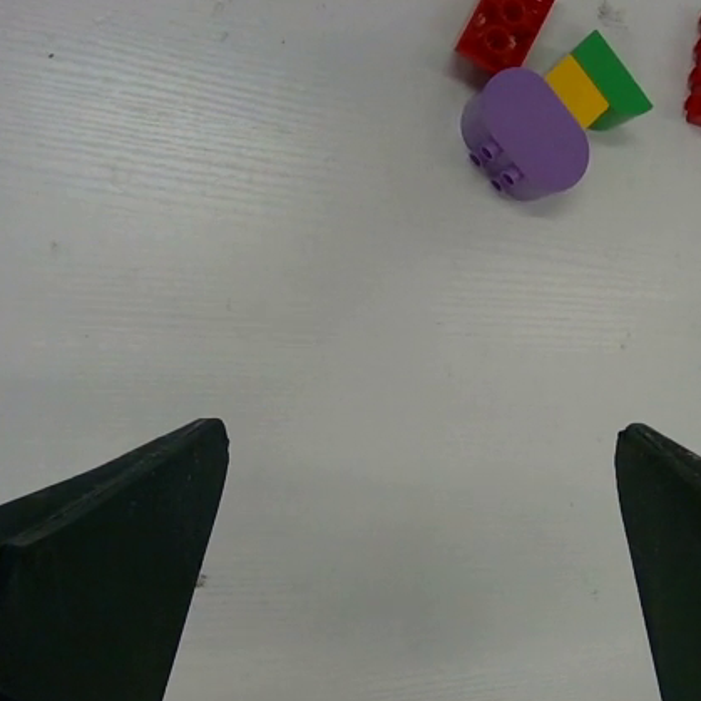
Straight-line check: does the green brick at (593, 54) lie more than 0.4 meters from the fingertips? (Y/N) N
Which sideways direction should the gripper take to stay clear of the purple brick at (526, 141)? left
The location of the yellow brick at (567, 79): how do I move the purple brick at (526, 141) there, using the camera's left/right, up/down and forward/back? right by 0.020 meters, up by 0.031 meters, forward by 0.004 meters
